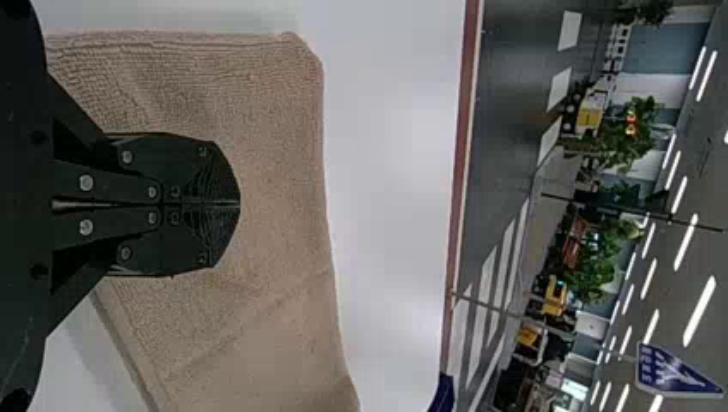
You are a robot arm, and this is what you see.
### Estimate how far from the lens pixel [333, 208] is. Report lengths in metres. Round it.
About 0.36 m.

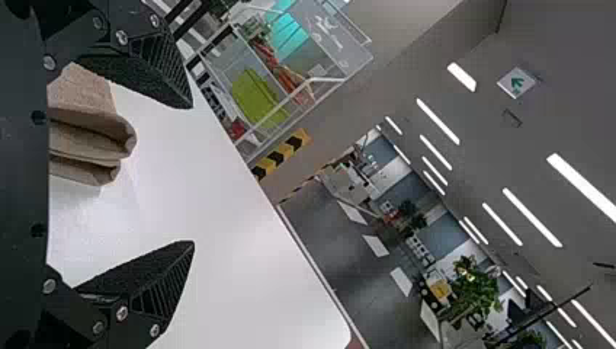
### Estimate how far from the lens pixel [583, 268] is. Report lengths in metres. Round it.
About 5.13 m.

